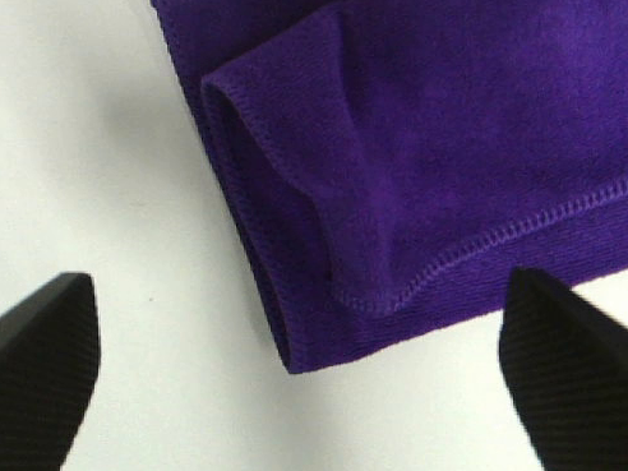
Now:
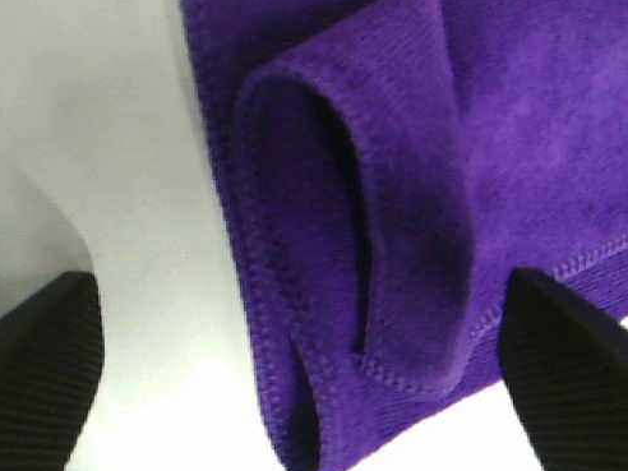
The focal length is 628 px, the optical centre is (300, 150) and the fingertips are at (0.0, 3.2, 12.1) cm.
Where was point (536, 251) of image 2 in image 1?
[487, 209]
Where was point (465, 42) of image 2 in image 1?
[359, 47]
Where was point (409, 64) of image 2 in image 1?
[291, 66]
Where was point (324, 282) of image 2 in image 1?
[298, 227]
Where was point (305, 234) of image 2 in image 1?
[274, 192]
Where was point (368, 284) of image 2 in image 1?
[322, 227]
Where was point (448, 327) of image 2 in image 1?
[366, 253]
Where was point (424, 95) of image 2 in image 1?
[301, 86]
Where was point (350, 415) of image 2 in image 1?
[316, 321]
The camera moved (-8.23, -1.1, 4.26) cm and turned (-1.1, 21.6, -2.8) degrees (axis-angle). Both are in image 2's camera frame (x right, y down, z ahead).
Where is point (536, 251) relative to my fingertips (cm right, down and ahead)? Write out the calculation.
Same point in image 1: (487, 209)
Lens distortion: small
Without the rotation = (487, 209) rotated by (1.1, -21.6, 2.8) degrees = (242, 198)
Parallax in x = 242 - 536 = -294 px
Pixels from centre = 242 - 300 = -58 px
Depth = (focal length · move right - pixels from centre · move ahead) / parallax = (628 · (-8.23) - (-58) · 4.26) / (-294) = (-5168.44 - (-247.08)) / (-294) = -4921.36 / (-294) = 16.7 cm
Right of the camera = (x - centre x) · depth / focal length = (536 - 300) · 16.7 / 628 = 6.3 cm
Down from the camera = (y - centre y) · depth / focal length = (251 - 150) · 16.7 / 628 = 2.7 cm
From the fingertips = (right, down, depth) - fingertips = (6.3, 2.7, 16.7) - (0.0, 3.2, 12.1) = (6.3, -0.5, 4.6) cm
Would the fingertips close on that exact spot? no
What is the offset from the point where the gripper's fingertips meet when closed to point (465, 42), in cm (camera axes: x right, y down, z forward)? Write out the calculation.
Same point in image 1: (359, 47)
Lens distortion: small
Without the rotation = (359, 47) rotated by (1.1, -21.6, 2.8) degrees = (123, 28)
Parallax in x = 123 - 465 = -342 px
Pixels from centre = 123 - 300 = -177 px
Depth = (focal length · move right - pixels from centre · move ahead) / parallax = (628 · (-8.23) - (-177) · 4.26) / (-342) = (-5168.44 - (-754.02)) / (-342) = -4414.42 / (-342) = 12.9 cm
Right of the camera = (x - centre x) · depth / focal length = (465 - 300) · 12.9 / 628 = 3.4 cm
Down from the camera = (y - centre y) · depth / focal length = (42 - 150) · 12.9 / 628 = -2.2 cm
From the fingertips = (right, down, depth) - fingertips = (3.4, -2.2, 12.9) - (0.0, 3.2, 12.1) = (3.4, -5.4, 0.8) cm
Would the fingertips close on that exact spot? no
